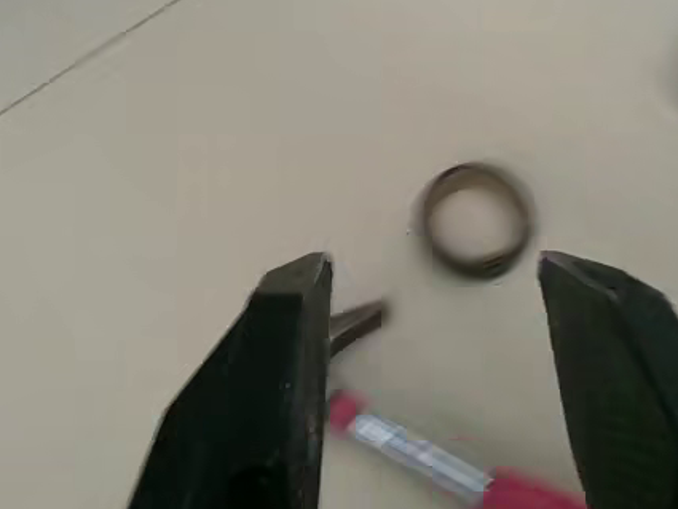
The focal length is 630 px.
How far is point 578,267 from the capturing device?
8.8 cm

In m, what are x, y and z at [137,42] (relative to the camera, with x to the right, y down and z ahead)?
(-0.092, -0.098, 0.291)

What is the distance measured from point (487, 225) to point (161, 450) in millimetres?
184

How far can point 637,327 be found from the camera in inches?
2.71

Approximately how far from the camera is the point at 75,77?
0.939 feet

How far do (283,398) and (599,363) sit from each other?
0.129 ft

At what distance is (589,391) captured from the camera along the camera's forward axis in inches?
3.15

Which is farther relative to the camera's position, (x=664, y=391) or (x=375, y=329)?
(x=375, y=329)

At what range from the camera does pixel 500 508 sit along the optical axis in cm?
18.4

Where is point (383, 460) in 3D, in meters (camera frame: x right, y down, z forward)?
(0.015, 0.065, 0.202)

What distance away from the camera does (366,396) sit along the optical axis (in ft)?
0.695

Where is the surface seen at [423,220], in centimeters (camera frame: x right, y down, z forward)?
(3.2, -1.2, 23.1)

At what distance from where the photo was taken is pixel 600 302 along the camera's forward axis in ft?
0.248

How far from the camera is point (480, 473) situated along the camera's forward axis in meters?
0.196

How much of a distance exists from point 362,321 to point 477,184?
0.229ft

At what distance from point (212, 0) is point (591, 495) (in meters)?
0.278

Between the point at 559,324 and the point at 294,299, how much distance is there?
42 millimetres

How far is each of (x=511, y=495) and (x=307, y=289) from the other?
0.133m

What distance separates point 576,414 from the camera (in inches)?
3.39
